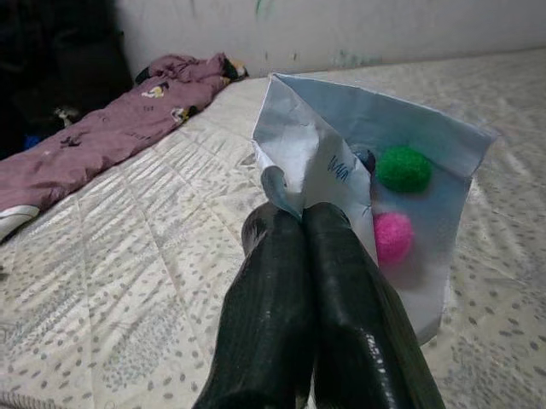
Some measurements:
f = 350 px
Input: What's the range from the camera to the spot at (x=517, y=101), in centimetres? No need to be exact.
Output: 74 centimetres
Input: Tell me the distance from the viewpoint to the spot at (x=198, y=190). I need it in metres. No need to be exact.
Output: 0.61 metres
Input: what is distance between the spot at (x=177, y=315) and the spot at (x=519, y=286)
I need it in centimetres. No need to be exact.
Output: 34 centimetres
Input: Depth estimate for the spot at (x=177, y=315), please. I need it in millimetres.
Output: 363 millimetres
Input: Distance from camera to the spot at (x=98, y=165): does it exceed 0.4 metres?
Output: yes
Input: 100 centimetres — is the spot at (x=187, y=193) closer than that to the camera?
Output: yes
